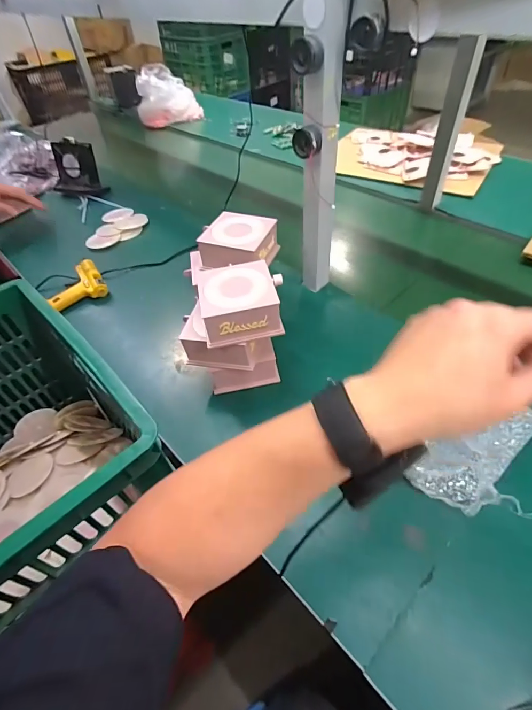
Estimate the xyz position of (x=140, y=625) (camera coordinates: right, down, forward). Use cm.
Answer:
(-7.4, 15.9, 21.4)

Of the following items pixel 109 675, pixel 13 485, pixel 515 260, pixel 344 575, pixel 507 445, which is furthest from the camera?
pixel 515 260

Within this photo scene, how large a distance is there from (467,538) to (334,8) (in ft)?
2.11

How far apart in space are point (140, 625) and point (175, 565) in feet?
0.13

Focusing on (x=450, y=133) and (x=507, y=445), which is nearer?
(x=507, y=445)

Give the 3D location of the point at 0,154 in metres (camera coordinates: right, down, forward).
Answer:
(-0.850, -0.641, 1.164)

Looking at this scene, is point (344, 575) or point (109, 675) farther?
point (344, 575)

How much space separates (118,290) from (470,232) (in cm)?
82.3

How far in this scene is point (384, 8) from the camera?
0.41m

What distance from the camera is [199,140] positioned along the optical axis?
1.61 m

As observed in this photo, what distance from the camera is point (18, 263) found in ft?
2.99

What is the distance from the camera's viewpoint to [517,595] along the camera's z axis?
391 mm

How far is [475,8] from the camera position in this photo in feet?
1.21

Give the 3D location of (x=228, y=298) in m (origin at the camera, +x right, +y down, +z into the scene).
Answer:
(-0.049, -0.074, 0.479)

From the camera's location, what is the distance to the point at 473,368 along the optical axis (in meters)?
0.22

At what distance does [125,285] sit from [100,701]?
2.477 feet

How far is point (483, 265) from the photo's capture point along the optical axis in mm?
811

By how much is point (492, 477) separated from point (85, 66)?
2.24 m

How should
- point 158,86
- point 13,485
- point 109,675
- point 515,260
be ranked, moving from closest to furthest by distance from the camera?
1. point 109,675
2. point 13,485
3. point 515,260
4. point 158,86

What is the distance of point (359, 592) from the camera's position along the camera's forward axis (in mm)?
502

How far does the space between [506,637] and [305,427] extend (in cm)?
33.5

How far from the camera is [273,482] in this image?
247 mm
